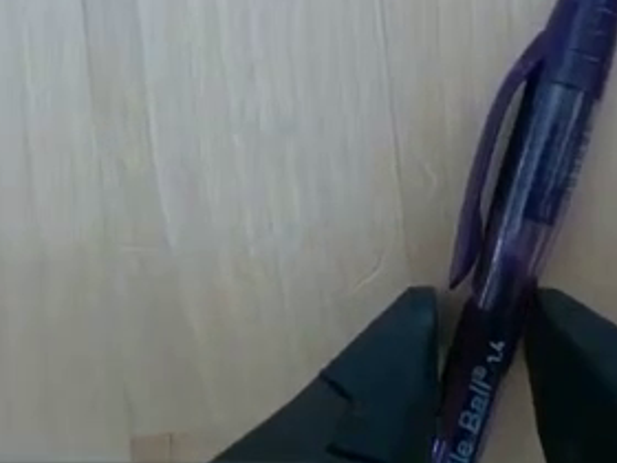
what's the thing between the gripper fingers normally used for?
writing
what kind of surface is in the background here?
light wood surface
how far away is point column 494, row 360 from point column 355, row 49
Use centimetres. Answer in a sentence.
Point column 355, row 49 and point column 494, row 360 sit about 5.0cm from each other.
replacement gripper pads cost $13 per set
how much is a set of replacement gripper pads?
$13
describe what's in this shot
A dark purple translucent pen with a clip lies between two dark gripper fingers over a light wood surface.
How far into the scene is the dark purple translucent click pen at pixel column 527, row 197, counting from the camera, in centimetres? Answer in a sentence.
From the lens, the dark purple translucent click pen at pixel column 527, row 197 is about 9.6cm away.
